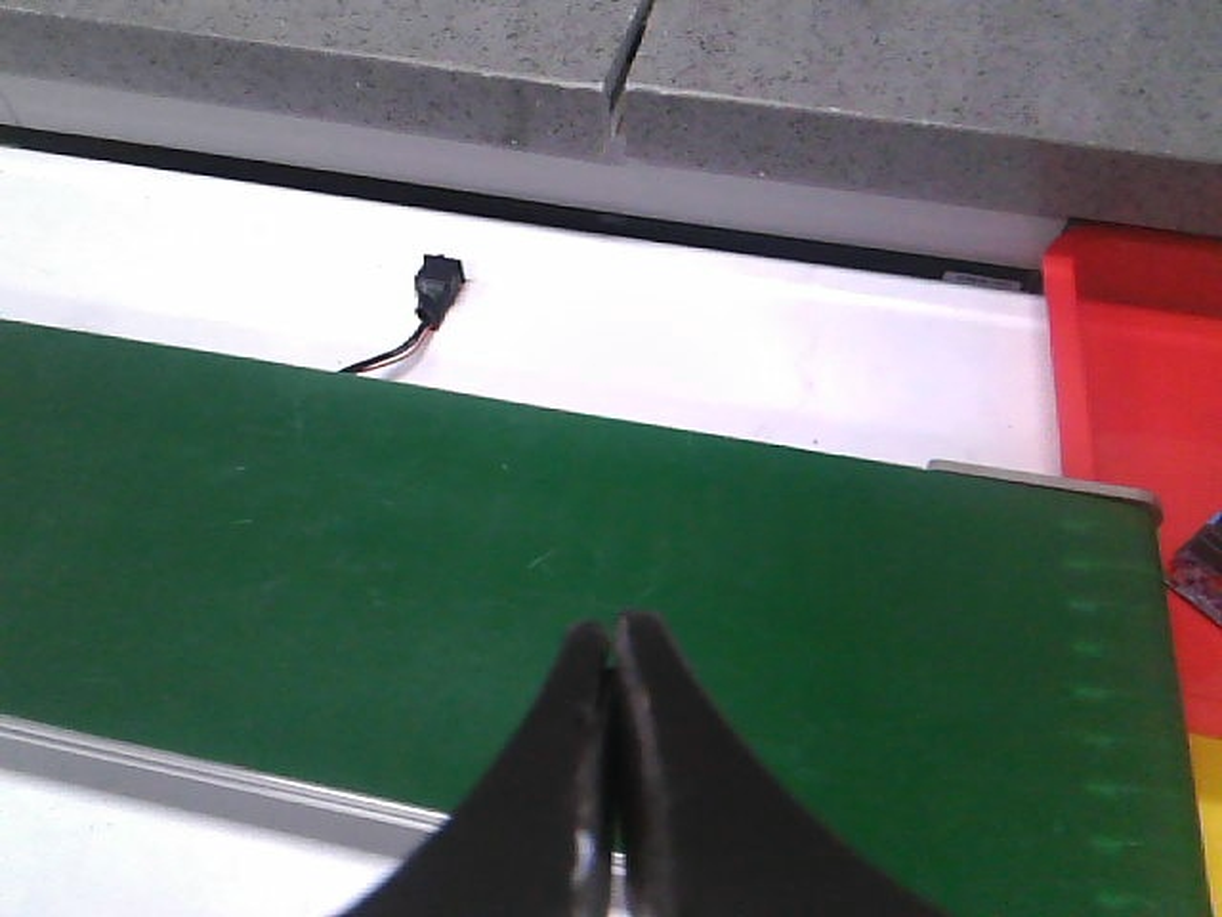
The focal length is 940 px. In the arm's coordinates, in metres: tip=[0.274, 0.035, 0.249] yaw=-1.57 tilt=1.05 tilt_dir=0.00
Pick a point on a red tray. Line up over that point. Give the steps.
Red tray: at (1135, 295)
Going straight down, the gripper lands: below the picture
Offset right in the picture: about 0.254 m
Offset up in the picture: about 0.301 m
Picture right, in the arm's axes = (cos(yaw), sin(yaw)) = (cos(-1.57), sin(-1.57)) = (0.001, -1.000)
Picture up, in the arm's axes = (-sin(yaw), cos(yaw)) = (1.000, 0.001)
Move = offset right * picture right + offset up * picture up = 0.254 * (0.001, -1.000) + 0.301 * (1.000, 0.001) = (0.301, -0.254) m
Target = tip + move = (0.274, 0.035) + (0.301, -0.254) = (0.575, -0.219) m
Distance to move = sqrt(0.301^2 + (-0.254)^2) = 0.394 m
Lined up before moving (within 0.02 m)? 0.394 >= 0.02, so no
